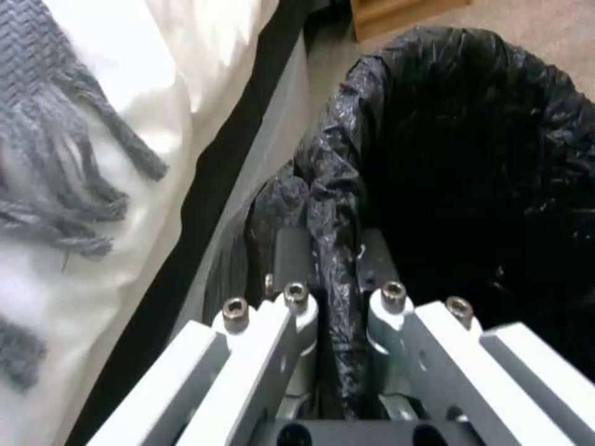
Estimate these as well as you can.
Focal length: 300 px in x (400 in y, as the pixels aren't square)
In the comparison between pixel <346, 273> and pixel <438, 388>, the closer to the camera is pixel <438, 388>.
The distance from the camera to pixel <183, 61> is 0.323 m.
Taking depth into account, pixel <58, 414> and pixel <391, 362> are 0.232 m apart.
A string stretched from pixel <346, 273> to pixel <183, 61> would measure 0.299 m.
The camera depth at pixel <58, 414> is 0.204 m.
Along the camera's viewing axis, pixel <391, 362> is 0.089 m out.
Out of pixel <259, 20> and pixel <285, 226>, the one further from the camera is pixel <259, 20>.
